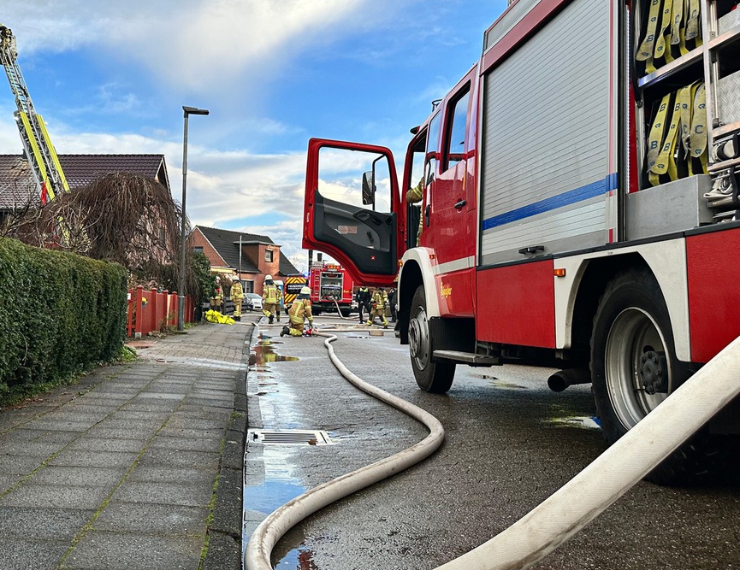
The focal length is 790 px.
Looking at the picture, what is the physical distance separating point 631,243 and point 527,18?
2254mm

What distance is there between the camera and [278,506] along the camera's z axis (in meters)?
4.02

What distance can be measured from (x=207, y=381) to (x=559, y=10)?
18.8 feet

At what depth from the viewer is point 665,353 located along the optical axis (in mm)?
4020

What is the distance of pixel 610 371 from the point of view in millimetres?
4456

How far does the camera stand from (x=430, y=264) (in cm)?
776

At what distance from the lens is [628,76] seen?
4.33 m

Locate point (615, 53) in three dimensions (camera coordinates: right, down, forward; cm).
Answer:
(135, -128, 438)

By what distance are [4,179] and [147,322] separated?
839 inches

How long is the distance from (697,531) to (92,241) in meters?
18.4

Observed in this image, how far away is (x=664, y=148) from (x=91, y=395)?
5374 millimetres

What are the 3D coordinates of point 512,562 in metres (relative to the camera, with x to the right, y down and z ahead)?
(0.32, 0.64, 1.88)

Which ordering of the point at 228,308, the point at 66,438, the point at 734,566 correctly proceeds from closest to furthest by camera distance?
the point at 734,566
the point at 66,438
the point at 228,308

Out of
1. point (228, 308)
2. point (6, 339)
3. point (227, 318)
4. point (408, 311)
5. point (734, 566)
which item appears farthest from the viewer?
point (228, 308)

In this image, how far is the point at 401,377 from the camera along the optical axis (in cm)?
1017

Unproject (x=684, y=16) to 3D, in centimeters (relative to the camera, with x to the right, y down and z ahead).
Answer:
(159, -136, 402)

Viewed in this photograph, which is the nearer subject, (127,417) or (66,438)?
(66,438)

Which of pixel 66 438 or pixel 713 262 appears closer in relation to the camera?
pixel 713 262

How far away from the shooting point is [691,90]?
4.05 meters

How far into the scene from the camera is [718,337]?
3377 mm

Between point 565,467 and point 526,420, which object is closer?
point 565,467

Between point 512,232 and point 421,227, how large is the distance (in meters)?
2.61

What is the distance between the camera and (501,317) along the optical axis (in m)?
5.82
